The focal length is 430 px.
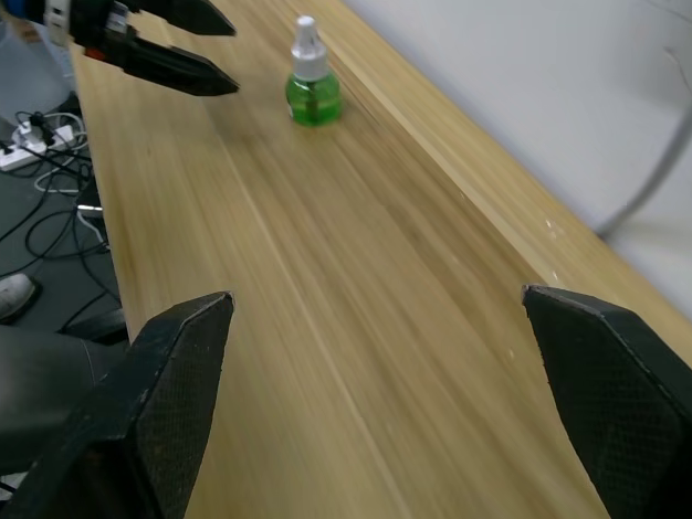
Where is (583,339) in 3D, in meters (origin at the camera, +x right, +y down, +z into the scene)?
(0.044, 0.015, 0.080)

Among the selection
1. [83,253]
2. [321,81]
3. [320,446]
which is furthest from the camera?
[83,253]

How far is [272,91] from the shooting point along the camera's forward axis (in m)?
0.391

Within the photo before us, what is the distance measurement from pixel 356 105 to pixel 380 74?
5.2 centimetres

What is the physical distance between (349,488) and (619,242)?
0.236 meters

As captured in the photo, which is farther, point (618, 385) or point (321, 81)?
point (321, 81)

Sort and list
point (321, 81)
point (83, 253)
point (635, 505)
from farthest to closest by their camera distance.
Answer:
point (83, 253), point (321, 81), point (635, 505)

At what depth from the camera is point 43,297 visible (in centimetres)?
99.7

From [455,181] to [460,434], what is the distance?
0.585 ft

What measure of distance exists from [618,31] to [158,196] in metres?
0.318

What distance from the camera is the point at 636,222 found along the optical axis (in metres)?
0.279

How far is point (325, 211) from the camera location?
30.3 centimetres

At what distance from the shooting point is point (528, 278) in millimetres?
265

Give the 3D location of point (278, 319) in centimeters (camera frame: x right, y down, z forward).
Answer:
(-4.0, 3.6, 25.5)

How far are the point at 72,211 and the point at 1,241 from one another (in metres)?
0.184

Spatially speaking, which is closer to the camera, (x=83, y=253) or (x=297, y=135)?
(x=297, y=135)

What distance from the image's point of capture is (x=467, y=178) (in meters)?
0.317

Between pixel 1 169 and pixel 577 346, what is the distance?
1.570 m

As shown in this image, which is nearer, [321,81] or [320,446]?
[320,446]

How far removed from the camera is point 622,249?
0.937 ft

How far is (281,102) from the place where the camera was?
1.251 feet

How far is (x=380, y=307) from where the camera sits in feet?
0.840

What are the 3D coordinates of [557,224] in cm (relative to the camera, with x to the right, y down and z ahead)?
(14.2, -2.3, 28.8)
